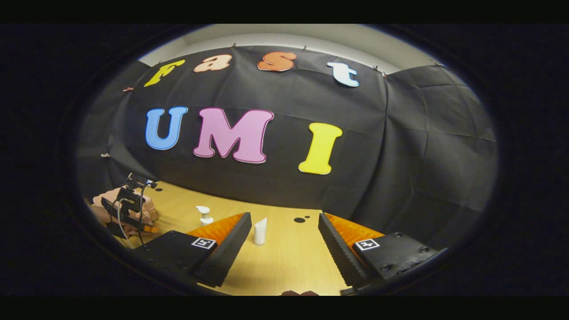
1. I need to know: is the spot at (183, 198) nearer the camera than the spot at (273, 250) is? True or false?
false
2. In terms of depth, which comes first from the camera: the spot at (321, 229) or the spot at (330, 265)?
the spot at (321, 229)
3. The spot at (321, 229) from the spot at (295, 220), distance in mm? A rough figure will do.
519 millimeters
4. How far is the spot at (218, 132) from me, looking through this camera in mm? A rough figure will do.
547 millimeters
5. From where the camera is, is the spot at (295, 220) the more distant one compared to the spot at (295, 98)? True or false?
true
